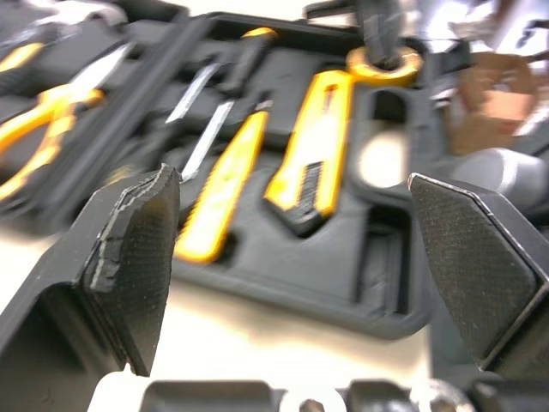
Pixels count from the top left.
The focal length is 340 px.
Point (396, 30) — depth? Use a full sentence.

Seen from the camera, point (396, 30) lies at a depth of 242mm.

How far off is point (85, 156) from point (509, 261)? Use a full sentence.

In the real scene, point (509, 261) and point (85, 156) are separated by 210mm, point to point.

What's the depth of point (18, 73) in this frame? Use a full sentence.

Relative to the camera, point (18, 73) sits at a depth of 252mm.

100mm — is point (55, 200) closer than that to the camera?

no

How much greater is the camera distance to point (69, 130) than to point (509, 261)? Use a full sentence.

Point (69, 130) is more remote from the camera than point (509, 261) by 153mm.

When you look at this photo, can you tell me which of the two, point (85, 156) or point (433, 58), is positioned farther away from the camera that took it? Use a full sentence.

Between point (85, 156) and point (433, 58), the object deeper in the scene is point (433, 58).

Between point (396, 30) and point (55, 200), what's the distance? Use a full sentence.

Point (396, 30) and point (55, 200) are 250mm apart.

